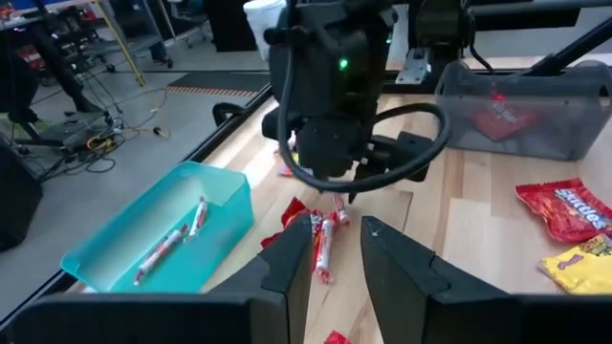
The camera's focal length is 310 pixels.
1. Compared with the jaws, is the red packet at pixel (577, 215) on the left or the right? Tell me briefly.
Right, judging by the image.
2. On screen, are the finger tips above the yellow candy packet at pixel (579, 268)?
Yes.
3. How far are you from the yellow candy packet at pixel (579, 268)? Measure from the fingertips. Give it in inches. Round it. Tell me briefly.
Something like 11 inches.
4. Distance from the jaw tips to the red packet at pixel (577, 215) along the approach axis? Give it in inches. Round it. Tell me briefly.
Approx. 7 inches.
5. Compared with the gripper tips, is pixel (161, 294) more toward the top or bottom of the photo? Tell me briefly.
Pixel (161, 294) is closer to the bottom edge than the gripper tips.
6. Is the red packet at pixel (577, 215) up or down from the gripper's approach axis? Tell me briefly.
The gripper should go down.
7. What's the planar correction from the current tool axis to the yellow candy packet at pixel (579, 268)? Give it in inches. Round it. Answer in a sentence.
It's 9 inches right and 4 inches down in the gripper's frame.
